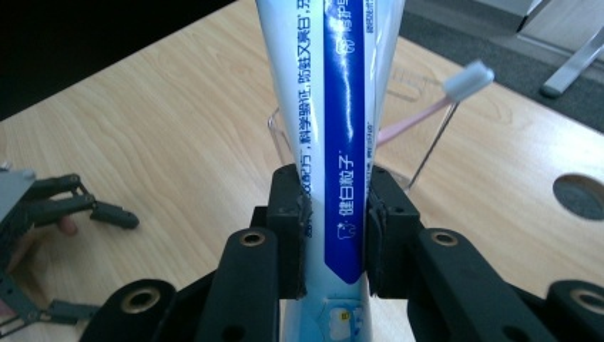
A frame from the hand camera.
quick q: the point at [264, 146] farther from cam than the point at [346, 164]? Return a boolean.
True
Let me know the depth of the point at [154, 126]. A rough figure will do. Answer in a sentence.
It's 15 inches away.
Compute the norm of the vector from the point at [265, 244] to the point at [522, 118]. A rough figure will do. Answer in a sentence.
That's roughly 15 inches.
What is the distance between the camera and the point at [442, 60]? A rough figure will do. Answer in a sentence.
The depth is 16 inches.
Is the camera more than 17 inches away from the point at [577, 114]? Return a boolean.
True
What is the distance between the camera and the point at [265, 244]? A rough figure will do. Tell me briefly.
Estimated at 3 inches.
